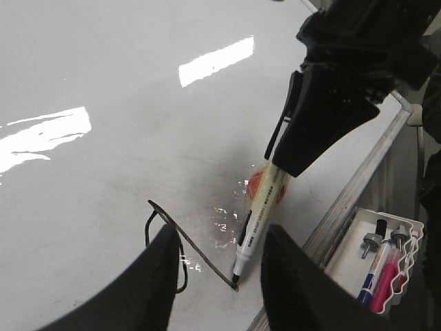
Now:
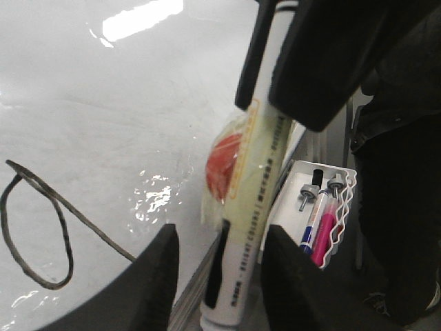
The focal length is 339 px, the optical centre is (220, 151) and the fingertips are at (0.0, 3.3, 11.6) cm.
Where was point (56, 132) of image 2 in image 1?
[177, 181]
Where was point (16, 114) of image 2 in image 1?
[153, 168]
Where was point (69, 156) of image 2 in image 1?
[185, 198]
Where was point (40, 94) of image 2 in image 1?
[167, 153]
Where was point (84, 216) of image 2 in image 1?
[194, 244]
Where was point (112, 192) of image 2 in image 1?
[211, 227]
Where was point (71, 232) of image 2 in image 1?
[186, 254]
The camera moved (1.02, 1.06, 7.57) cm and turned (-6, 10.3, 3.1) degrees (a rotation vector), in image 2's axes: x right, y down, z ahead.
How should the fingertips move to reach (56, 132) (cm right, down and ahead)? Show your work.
Match in image 1: (177, 181)
Lens distortion: small
Corrected for the turn = (177, 181) rotated by (6, -10.3, -3.1) degrees = (114, 150)
Shift in x = 114 - 56 = 58 px
Pixels from centre = 114 - 220 = -106 px
Depth = (focal length * move right - pixels from centre * move ahead) / shift = (339 * 1.02 - (-106) * 7.57) / 58 = (345.78 - (-802.42)) / 58 = 1148.2 / 58 = 19.8 cm
Right of the camera = (x - centre x) * depth / focal length = (56 - 220) * 19.8 / 339 = -9.6 cm
Down from the camera = (y - centre y) * depth / focal length = (132 - 151) * 19.8 / 339 = -1.1 cm
From the fingertips = (right, down, depth) - fingertips = (-9.6, -1.1, 19.8) - (0.0, 3.3, 11.6) = (-9.6, -4.4, 8.2) cm
Between the fingers? no
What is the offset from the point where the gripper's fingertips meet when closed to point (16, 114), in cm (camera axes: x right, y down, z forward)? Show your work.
Match in image 1: (153, 168)
Lens distortion: small
Corrected for the turn = (153, 168) rotated by (6, -10.3, -3.1) degrees = (87, 138)
Shift in x = 87 - 16 = 71 px
Pixels from centre = 87 - 220 = -133 px
Depth = (focal length * move right - pixels from centre * move ahead) / shift = (339 * 1.02 - (-133) * 7.57) / 71 = (345.78 - (-1006.81)) / 71 = 1352.59 / 71 = 19.1 cm
Right of the camera ~ -11.3 cm
Down from the camera ~ -2.1 cm
From the fingertips = (right, down, depth) - fingertips = (-11.3, -2.1, 19.1) - (0.0, 3.3, 11.6) = (-11.3, -5.4, 7.5) cm
Between the fingers? no
